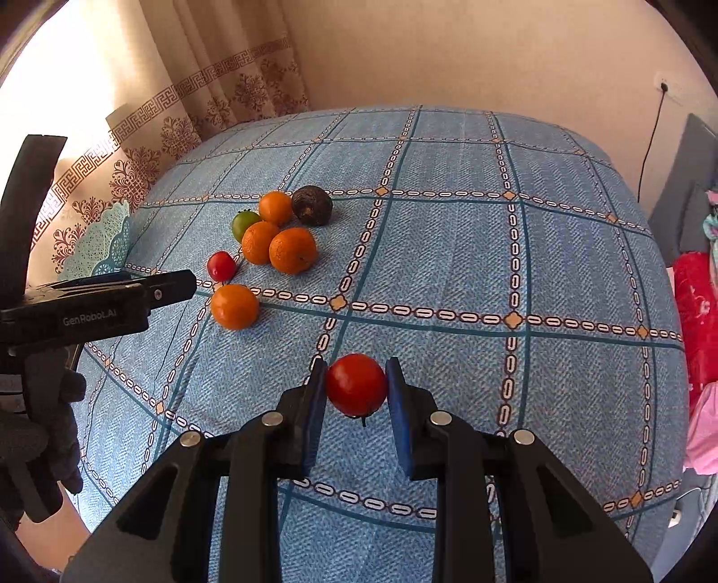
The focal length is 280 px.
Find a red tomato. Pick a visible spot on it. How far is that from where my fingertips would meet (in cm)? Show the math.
Where the fingertips would meet: at (358, 372), depth ≈ 12.9 cm
Red tomato: at (357, 387), depth ≈ 10.6 cm
Forward = object depth - fingertip depth = 10.6 - 12.9 = -2.3 cm
Right of the fingertips ≈ -0.1 cm
Down from the fingertips ≈ 0.0 cm
Straight-line distance = sqrt(forward^2 + right^2 + down^2) = sqrt((-2.3)^2 + (-0.1)^2 + 0.0^2) = 2.3 cm
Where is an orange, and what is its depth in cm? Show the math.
Pixel: (292, 250)
Edges: (270, 258), (315, 243)
Apparent span = sqrt((315 - 270)^2 + (258 - 243)^2) = 47 px
Real span ≈ 3.7 cm
Distance = focal length * real span / apparent span = 280 * 3.7 / 47 = 22.0 cm
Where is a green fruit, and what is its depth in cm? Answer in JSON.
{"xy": [245, 219], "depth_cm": 24.4}
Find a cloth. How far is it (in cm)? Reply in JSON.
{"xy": [487, 250], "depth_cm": 20.3}
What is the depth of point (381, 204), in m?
0.254
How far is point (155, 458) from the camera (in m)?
0.156
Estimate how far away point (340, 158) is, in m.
0.314
